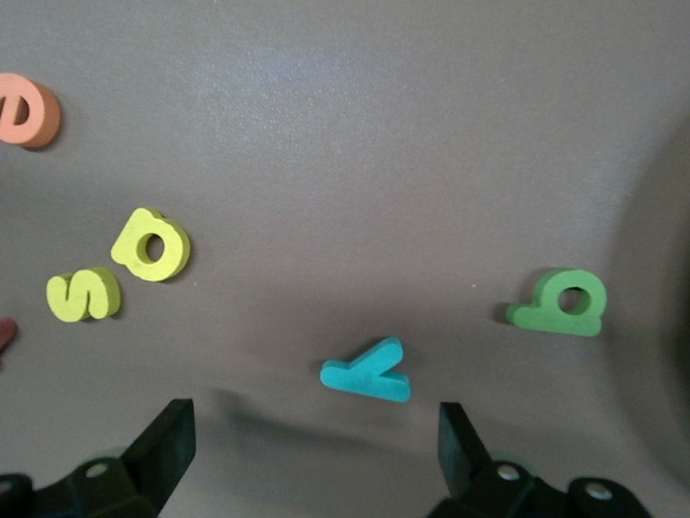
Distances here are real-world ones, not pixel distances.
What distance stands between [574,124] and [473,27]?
0.167 feet

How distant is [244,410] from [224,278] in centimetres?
5.5

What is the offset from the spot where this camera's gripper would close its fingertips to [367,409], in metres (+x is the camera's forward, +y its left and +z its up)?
(0.004, -0.019, 0.000)

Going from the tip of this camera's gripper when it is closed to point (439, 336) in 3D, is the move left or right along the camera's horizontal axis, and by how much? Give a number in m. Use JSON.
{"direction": "right", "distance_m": 0.047}

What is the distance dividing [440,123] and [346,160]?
0.037m

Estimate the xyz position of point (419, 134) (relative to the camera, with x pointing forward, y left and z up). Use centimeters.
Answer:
(15.5, -2.7, 4.7)

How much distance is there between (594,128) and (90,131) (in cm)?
19.1

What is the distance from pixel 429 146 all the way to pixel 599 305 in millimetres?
85

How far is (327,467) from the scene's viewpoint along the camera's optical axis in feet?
0.561

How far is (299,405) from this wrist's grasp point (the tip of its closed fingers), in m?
0.010

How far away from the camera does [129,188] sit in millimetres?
162

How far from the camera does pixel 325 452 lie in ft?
0.559

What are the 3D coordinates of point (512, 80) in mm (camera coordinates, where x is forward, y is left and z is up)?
(151, -60, 66)

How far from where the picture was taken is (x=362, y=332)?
16.4 centimetres

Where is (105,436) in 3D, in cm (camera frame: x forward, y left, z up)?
(17.4, 10.2, -7.4)

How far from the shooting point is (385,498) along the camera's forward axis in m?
0.171

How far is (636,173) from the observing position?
15.2 centimetres

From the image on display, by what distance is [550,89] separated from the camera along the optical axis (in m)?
0.151

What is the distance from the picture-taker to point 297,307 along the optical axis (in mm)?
164

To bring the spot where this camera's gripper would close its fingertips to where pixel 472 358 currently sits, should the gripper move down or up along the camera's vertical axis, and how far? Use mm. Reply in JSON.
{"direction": "up", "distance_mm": 21}

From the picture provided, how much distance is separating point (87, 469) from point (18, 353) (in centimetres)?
9.9

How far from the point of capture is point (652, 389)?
159mm
